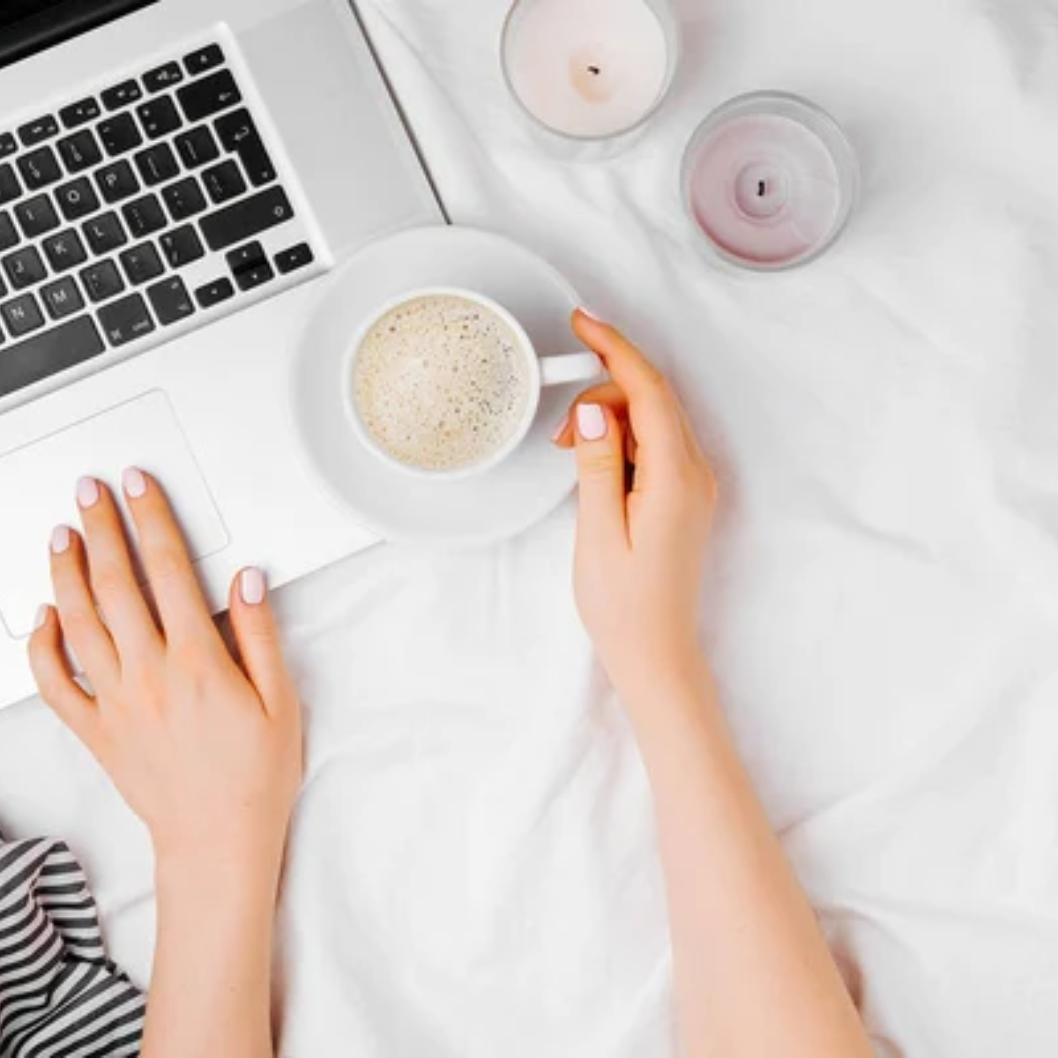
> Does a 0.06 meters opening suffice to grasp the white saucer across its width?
no
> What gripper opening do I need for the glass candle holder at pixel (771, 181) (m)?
0.078 meters
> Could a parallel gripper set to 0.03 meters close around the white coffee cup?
no
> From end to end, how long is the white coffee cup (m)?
0.107 meters
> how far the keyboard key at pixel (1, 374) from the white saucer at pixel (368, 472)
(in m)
0.164 meters
